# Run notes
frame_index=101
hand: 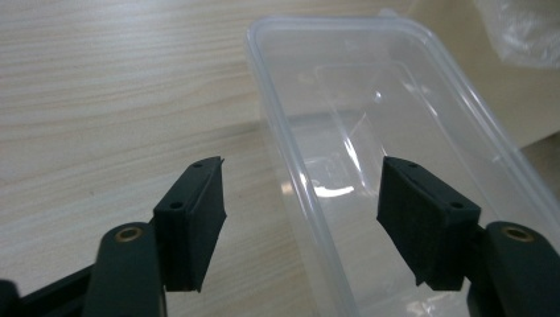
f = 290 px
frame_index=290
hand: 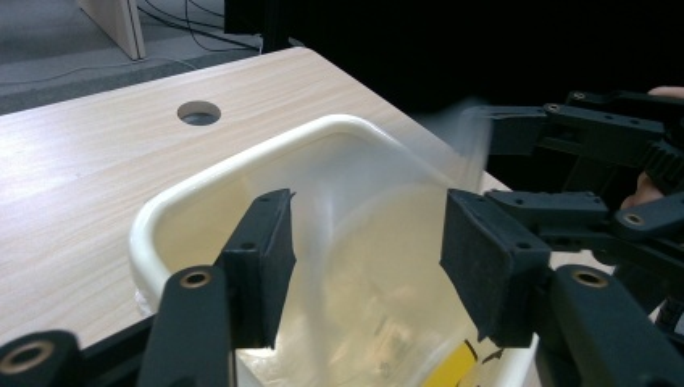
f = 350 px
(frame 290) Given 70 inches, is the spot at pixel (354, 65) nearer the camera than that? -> Yes
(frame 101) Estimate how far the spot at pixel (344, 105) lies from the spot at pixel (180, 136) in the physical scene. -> 4.8 inches
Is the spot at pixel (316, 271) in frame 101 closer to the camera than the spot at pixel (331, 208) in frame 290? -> Yes
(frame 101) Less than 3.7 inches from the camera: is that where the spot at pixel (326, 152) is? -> No
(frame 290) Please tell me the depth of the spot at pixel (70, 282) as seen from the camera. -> 10.4 inches
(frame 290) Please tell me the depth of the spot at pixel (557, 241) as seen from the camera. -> 5.1 inches
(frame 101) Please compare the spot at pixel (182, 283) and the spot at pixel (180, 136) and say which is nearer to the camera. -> The spot at pixel (182, 283)
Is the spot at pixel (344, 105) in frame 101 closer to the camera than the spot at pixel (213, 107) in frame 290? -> Yes
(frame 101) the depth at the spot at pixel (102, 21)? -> 8.0 inches
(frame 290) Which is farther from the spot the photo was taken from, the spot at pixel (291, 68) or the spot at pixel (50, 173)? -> The spot at pixel (291, 68)
